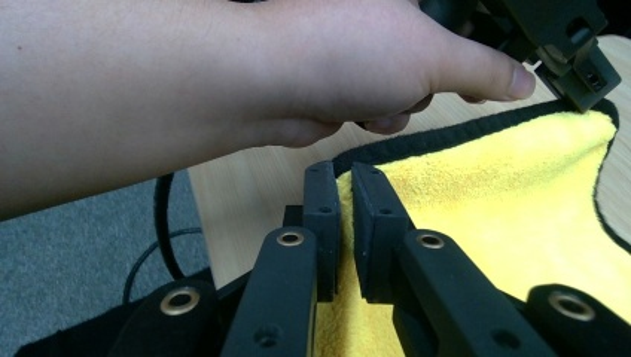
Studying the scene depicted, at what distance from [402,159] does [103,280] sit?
102.9 centimetres

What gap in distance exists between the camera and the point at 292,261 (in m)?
0.065

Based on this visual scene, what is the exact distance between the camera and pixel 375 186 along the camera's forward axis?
0.091 meters

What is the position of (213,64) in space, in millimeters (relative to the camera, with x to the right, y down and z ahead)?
(-34, -38, 107)

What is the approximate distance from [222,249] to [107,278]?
90.2 cm

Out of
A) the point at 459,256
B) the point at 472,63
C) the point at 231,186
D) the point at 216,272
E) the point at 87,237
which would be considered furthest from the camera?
the point at 87,237

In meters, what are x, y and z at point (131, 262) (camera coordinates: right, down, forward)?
(-0.537, 0.247, 0.942)

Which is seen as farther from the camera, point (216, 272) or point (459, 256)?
point (216, 272)

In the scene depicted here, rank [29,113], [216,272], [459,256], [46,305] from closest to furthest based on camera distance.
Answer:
[459,256] < [29,113] < [216,272] < [46,305]

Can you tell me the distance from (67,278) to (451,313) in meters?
1.142

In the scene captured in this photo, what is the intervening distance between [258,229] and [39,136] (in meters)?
0.144

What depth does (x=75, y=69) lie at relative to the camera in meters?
0.093

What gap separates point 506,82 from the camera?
0.499 feet

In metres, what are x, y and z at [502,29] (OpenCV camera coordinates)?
(0.092, -0.073, 0.157)

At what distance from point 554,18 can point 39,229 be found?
1289 millimetres

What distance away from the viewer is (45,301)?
0.862 metres

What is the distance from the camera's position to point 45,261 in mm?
928

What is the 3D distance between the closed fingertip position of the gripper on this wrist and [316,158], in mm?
160

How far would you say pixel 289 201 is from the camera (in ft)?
0.788

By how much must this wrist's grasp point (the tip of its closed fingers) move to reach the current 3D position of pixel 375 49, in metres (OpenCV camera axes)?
(0.013, -0.054, 0.006)

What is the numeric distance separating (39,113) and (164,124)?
3.4 cm

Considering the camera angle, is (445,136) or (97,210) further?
(97,210)

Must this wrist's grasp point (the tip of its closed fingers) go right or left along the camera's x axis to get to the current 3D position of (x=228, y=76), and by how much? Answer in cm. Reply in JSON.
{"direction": "left", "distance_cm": 3.8}

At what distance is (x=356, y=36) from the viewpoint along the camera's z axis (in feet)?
0.381

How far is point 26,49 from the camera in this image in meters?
0.087

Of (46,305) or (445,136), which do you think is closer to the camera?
(445,136)

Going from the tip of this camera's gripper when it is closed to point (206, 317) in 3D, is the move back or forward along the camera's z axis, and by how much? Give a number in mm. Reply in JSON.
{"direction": "back", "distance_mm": 57}
